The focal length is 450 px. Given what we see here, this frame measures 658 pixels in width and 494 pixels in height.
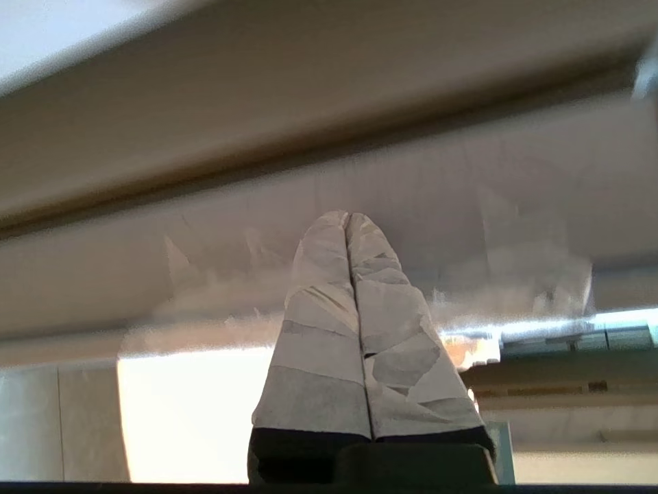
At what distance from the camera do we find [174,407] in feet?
4.862

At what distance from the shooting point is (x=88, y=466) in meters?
1.136

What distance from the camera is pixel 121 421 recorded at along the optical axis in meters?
1.277

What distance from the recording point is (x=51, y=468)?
105.2cm

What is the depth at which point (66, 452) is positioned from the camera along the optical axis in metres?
1.095

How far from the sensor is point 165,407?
4.755ft

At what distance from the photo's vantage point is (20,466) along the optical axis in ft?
3.245

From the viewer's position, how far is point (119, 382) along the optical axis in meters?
1.311

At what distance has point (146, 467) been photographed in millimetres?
1307
